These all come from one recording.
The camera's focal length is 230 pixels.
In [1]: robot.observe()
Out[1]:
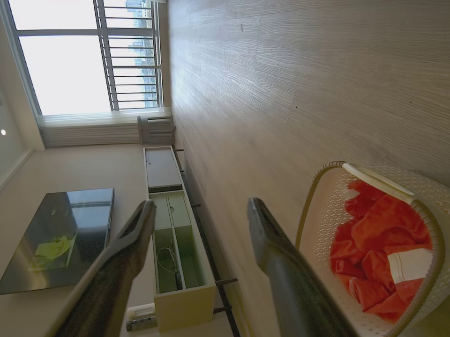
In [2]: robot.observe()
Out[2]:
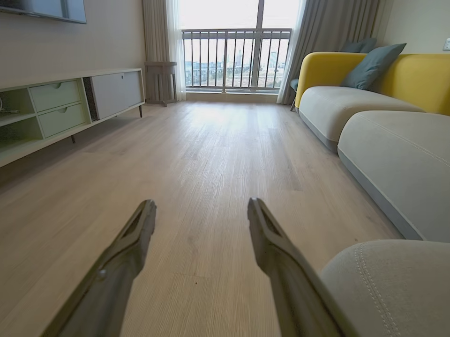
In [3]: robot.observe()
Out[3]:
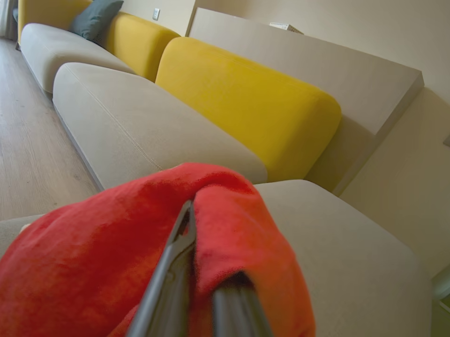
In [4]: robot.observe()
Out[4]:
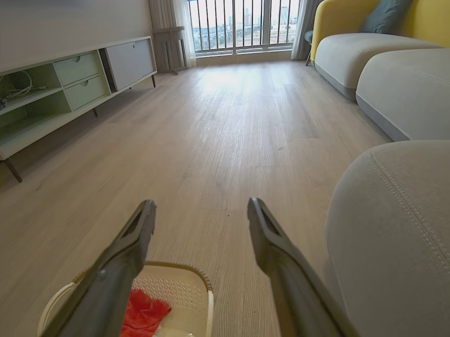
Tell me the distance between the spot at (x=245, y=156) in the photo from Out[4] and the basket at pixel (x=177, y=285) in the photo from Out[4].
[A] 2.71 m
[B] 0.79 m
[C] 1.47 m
B
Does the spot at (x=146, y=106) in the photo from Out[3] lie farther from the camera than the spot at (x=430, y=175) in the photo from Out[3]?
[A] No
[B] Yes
A
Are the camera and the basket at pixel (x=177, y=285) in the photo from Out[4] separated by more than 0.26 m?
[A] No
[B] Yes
B
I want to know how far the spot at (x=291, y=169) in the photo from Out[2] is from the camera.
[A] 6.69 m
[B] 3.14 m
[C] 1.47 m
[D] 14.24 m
C
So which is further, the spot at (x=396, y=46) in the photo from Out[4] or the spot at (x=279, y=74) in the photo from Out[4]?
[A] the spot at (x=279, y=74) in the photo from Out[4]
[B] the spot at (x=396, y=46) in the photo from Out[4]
A
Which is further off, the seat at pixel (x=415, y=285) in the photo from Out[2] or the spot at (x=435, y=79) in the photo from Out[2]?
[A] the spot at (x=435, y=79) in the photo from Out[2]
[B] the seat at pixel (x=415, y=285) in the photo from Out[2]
A
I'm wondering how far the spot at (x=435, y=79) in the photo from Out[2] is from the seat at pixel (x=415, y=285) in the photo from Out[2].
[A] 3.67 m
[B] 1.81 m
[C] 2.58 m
B
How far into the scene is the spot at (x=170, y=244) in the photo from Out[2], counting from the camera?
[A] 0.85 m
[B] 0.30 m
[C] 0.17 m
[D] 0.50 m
A
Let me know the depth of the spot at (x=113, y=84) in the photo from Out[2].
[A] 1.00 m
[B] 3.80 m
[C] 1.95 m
C
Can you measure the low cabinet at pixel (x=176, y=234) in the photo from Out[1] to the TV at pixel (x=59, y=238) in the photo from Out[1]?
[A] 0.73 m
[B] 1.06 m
B
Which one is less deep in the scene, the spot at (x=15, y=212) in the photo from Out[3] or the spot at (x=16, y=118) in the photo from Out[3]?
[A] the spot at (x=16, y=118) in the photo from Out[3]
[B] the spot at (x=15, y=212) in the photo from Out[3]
B
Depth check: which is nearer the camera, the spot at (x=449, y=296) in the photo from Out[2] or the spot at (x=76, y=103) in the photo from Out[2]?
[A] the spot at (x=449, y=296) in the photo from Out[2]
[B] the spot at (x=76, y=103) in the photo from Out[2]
A
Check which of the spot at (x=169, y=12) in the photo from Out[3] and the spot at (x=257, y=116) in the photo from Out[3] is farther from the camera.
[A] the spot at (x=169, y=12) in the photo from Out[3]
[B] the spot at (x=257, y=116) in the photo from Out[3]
A
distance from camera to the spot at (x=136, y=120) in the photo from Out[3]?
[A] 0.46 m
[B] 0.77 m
B
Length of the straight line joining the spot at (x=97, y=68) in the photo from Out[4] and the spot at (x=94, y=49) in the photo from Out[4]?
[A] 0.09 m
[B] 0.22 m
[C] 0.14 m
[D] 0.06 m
C
